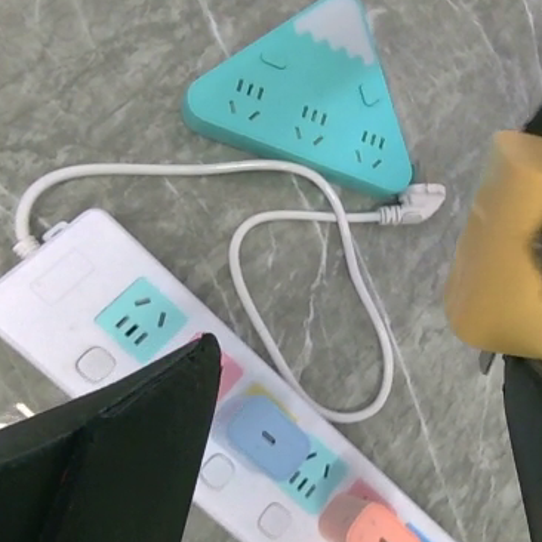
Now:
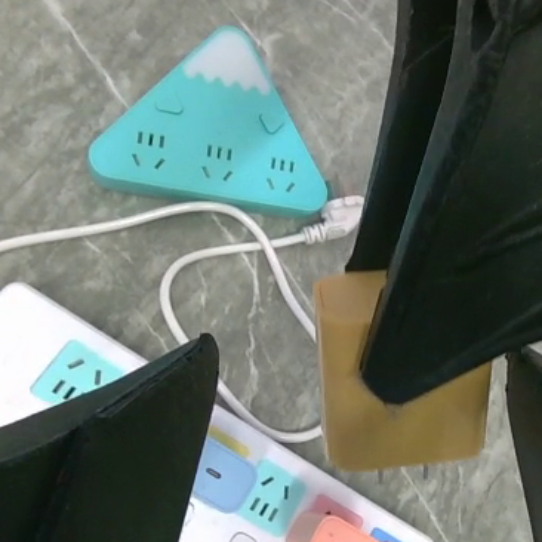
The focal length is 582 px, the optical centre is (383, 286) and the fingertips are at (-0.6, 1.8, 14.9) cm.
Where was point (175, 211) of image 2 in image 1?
[257, 166]
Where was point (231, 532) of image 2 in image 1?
[267, 501]
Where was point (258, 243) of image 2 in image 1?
[333, 214]
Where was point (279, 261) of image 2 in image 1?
[351, 236]
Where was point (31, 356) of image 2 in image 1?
[100, 286]
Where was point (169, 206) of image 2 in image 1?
[252, 160]
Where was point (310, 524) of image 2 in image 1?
[347, 508]
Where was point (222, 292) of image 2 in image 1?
[290, 257]
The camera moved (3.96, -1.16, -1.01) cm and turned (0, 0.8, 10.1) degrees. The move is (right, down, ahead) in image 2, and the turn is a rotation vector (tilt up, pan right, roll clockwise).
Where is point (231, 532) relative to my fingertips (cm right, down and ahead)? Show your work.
Match in image 1: (267, 501)
Lens distortion: small
Without the rotation = (267, 501) rotated by (0, -0.8, -10.1) degrees = (298, 519)
Disparity in x = 298 - 231 = 67 px
Pixels from centre = 298 - 383 = -85 px
Depth = (focal length * move right - pixels from centre * move ahead) / disparity = (582 * 3.96 - (-85) * (-1.01)) / 67 = (2304.72 - 85.85) / 67 = 2218.87 / 67 = 33.1 cm
Right of the camera ≈ -8.7 cm
Down from the camera ≈ 14.1 cm
Offset = (right, down, depth) - fingertips = (-8.7, 14.1, 33.1) - (-0.6, 1.8, 14.9) = (-8.1, 12.3, 18.2) cm
Would the fingertips close on that exact spot? no
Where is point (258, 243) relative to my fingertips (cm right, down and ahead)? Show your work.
Match in image 1: (333, 214)
Lens distortion: small
Without the rotation = (333, 214) rotated by (0, -0.8, -10.1) degrees = (313, 225)
Disparity in x = 313 - 258 = 55 px
Pixels from centre = 313 - 383 = -70 px
Depth = (focal length * move right - pixels from centre * move ahead) / disparity = (582 * 3.96 - (-70) * (-1.01)) / 55 = (2304.72 - 70.7) / 55 = 2234.02 / 55 = 40.6 cm
Right of the camera = (x - centre x) * depth / focal length = (258 - 383) * 40.6 / 582 = -8.7 cm
Down from the camera = (y - centre y) * depth / focal length = (243 - 286) * 40.6 / 582 = -3.0 cm
Offset = (right, down, depth) - fingertips = (-8.7, -3.0, 40.6) - (-0.6, 1.8, 14.9) = (-8.1, -4.8, 25.7) cm
Would the fingertips close on that exact spot? no
